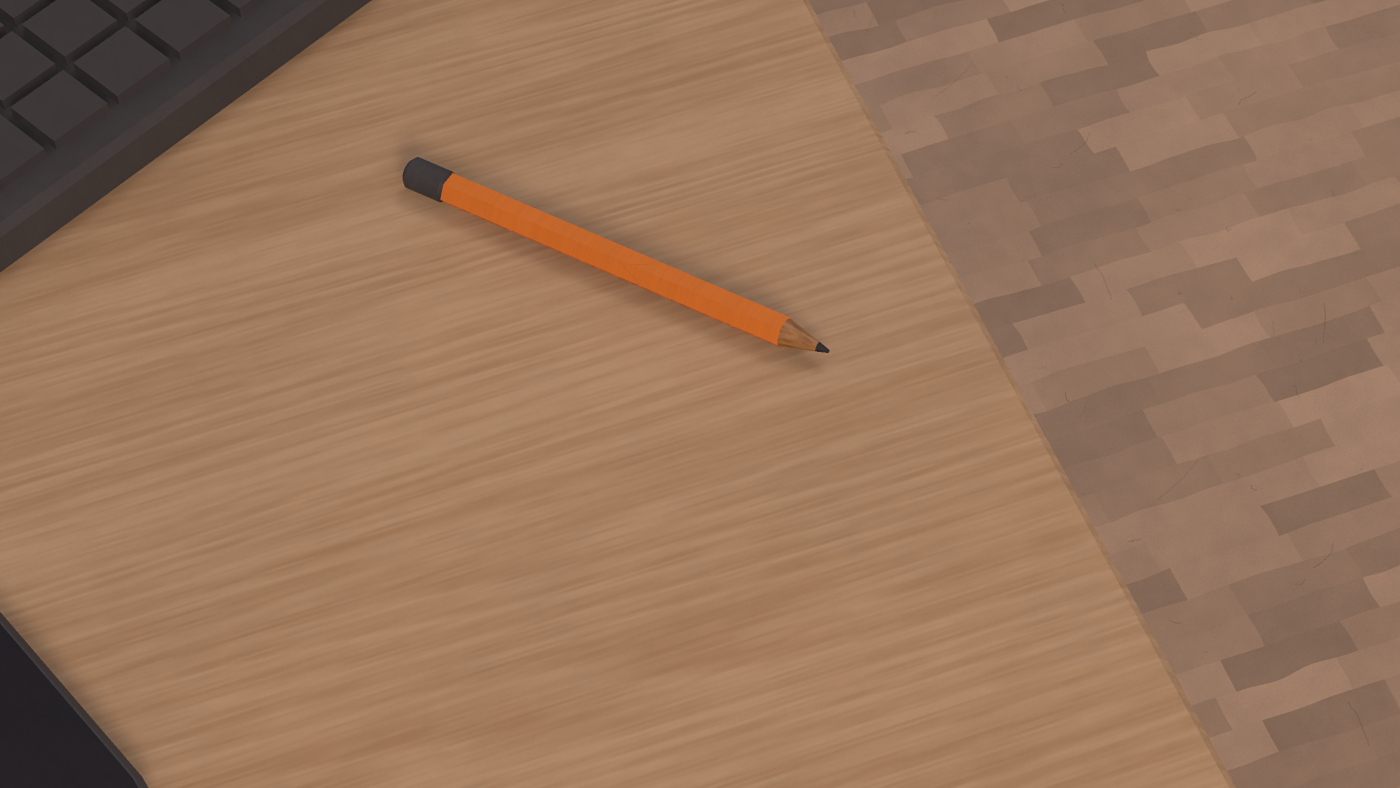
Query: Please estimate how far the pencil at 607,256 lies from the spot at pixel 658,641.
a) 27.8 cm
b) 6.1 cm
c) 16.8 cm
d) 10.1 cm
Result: d
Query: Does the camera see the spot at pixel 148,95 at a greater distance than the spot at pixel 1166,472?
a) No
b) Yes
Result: a
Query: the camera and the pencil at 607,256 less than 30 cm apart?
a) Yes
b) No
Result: b
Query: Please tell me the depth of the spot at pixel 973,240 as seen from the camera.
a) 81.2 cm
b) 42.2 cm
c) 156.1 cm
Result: c
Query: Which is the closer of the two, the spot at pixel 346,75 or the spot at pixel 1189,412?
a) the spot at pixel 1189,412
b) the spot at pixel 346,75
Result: b
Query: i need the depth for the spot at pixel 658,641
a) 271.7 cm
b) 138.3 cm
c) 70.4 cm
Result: c
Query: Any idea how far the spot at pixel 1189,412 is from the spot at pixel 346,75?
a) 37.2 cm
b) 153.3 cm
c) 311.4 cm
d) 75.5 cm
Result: d
